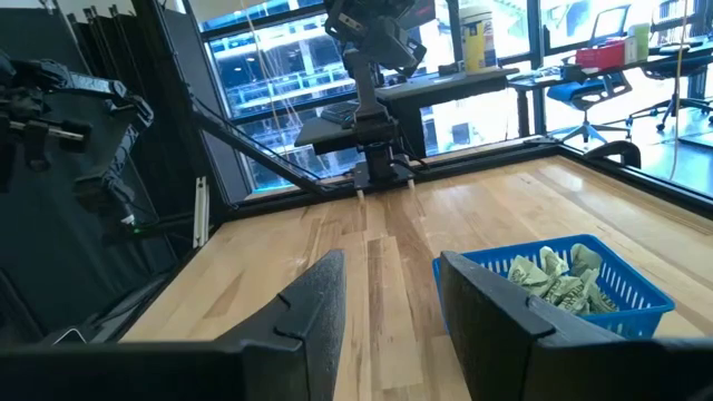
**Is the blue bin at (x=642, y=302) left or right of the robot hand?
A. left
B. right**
B

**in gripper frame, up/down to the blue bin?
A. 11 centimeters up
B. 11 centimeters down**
B

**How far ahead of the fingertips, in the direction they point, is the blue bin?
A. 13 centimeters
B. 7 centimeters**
A

